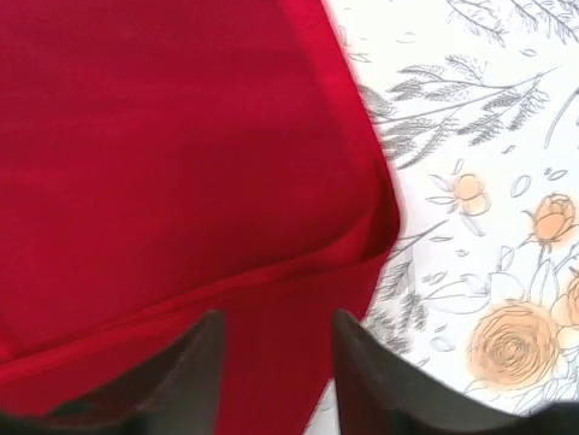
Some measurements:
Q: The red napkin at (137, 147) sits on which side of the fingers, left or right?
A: left
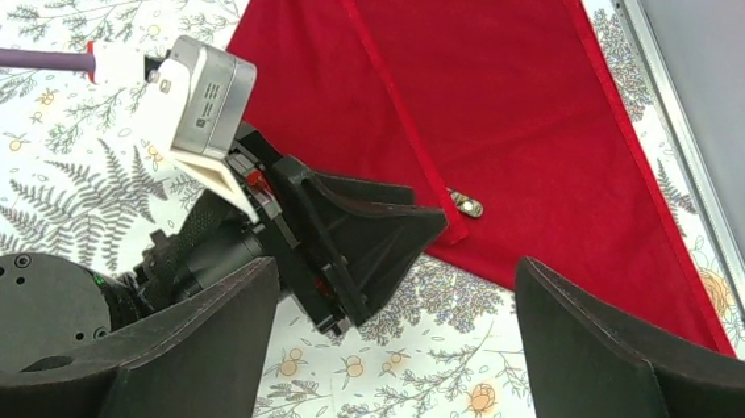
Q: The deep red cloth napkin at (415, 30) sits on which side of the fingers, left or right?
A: right
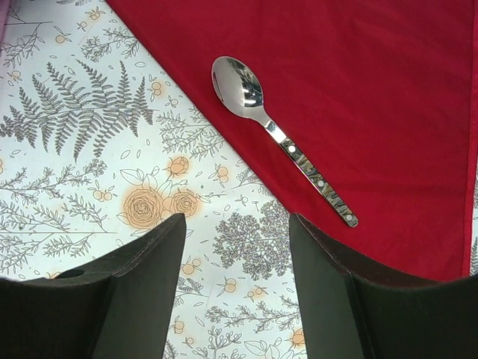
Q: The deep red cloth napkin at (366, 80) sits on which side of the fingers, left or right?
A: right
